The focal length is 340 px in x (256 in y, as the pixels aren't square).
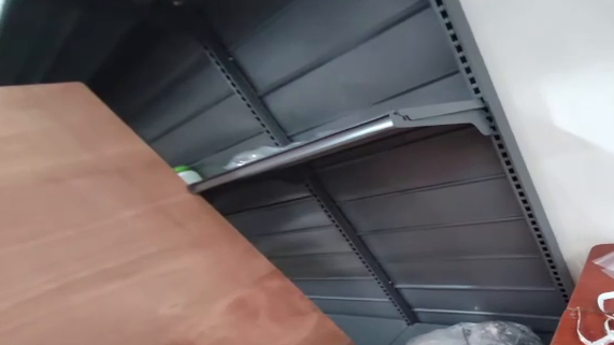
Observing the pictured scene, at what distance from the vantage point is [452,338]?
982mm

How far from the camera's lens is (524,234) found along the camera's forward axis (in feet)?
2.33

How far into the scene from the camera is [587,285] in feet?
1.56

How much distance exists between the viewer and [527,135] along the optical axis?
667 millimetres

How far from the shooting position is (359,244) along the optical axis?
1.29 m

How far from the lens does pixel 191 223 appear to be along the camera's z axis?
106.6 cm

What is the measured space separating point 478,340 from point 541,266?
0.43m

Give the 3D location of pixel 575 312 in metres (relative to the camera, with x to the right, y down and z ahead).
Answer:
(0.412, 0.309, 0.424)

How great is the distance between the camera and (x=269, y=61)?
1.12 metres

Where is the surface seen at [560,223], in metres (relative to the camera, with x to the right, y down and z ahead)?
(0.567, 0.143, 0.672)

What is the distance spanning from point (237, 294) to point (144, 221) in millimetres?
320

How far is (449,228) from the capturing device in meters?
0.94

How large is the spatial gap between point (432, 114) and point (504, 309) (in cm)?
85.7

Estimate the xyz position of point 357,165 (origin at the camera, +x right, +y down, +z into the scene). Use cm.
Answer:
(13.6, -3.4, 112.9)

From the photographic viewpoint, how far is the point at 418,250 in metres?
1.10
